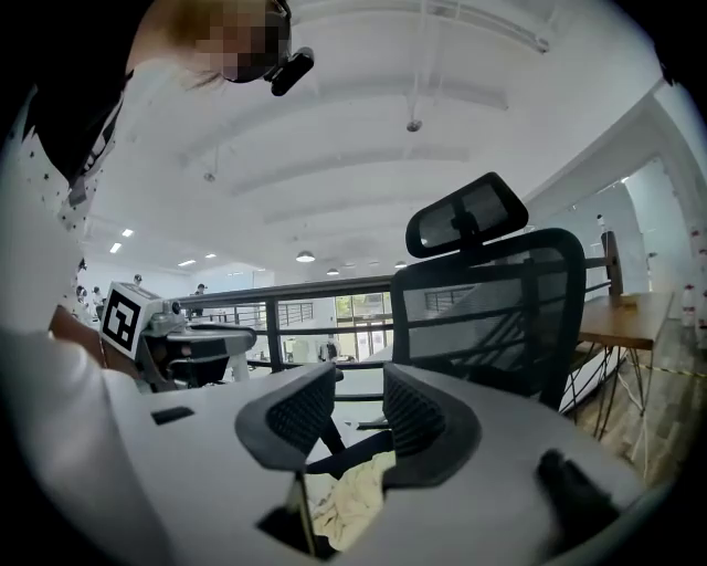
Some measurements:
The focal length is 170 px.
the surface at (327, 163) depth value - 293 centimetres.
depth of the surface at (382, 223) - 530 centimetres.
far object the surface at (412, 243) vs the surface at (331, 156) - The surface at (331, 156).
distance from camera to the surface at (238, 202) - 348 centimetres.
